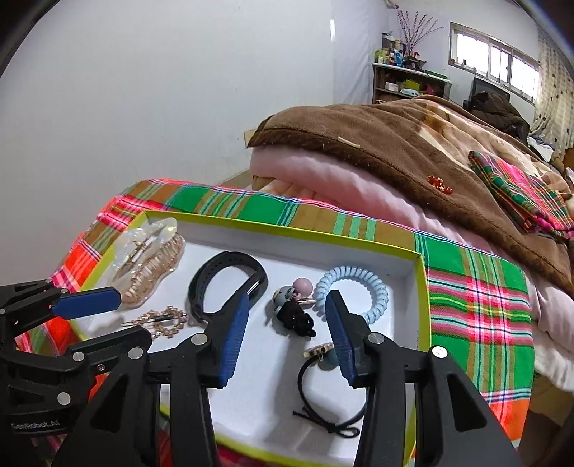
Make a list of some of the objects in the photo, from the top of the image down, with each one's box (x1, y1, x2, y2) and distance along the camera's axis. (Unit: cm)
1. brown blanket: [249, 98, 574, 296], 37.7 cm
2. white box with green rim: [74, 211, 430, 466], 10.6 cm
3. black wristband: [188, 251, 268, 322], 15.5 cm
4. light blue spiral hair tie: [315, 266, 388, 325], 16.5 cm
5. beaded hair clip: [122, 306, 187, 339], 15.1 cm

